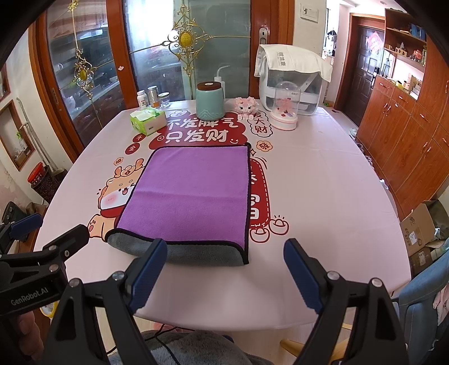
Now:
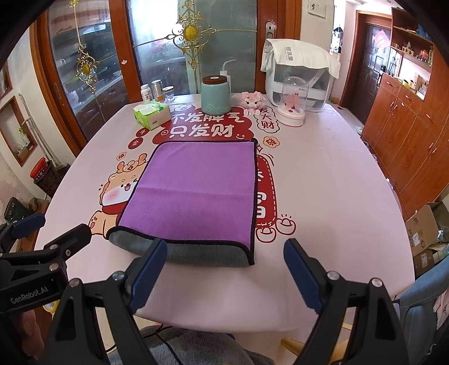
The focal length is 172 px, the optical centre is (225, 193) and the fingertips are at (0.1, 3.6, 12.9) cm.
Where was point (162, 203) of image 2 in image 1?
[159, 206]
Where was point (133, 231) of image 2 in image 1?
[132, 233]
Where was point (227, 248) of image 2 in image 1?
[222, 247]
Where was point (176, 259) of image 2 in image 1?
[173, 259]
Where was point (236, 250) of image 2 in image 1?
[231, 249]
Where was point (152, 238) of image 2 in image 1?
[150, 240]
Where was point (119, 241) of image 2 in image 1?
[118, 242]
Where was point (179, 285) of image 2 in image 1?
[177, 285]
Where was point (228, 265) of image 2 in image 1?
[223, 264]
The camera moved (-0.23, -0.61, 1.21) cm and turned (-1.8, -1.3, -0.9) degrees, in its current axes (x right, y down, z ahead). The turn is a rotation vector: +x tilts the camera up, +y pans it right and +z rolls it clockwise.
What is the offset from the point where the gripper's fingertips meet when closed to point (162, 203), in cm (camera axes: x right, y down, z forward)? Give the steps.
Same point in image 1: (159, 206)
Lens distortion: small
With the camera's turn undone = (159, 206) rotated by (1.8, 1.3, 0.9) degrees = (163, 199)
Parallax in y = 199 - 203 = -4 px, too small to triangulate
Estimated depth: about 35.8 cm
Right of the camera: about -13.6 cm
Down from the camera: about 2.4 cm
Offset = (right, down, depth) - fingertips = (-13.6, 2.4, 35.8) - (0.1, 3.6, 12.9) = (-13.7, -1.2, 22.9) cm
Between the fingers? no
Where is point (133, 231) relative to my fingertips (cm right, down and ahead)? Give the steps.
Same point in image 1: (132, 233)
Lens distortion: too large to triangulate
Estimated depth: about 30.0 cm
Right of the camera: about -18.0 cm
Down from the camera: about 7.6 cm
Offset = (right, down, depth) - fingertips = (-18.0, 7.6, 30.0) - (0.1, 3.6, 12.9) = (-18.1, 4.0, 17.1) cm
Between the fingers? no
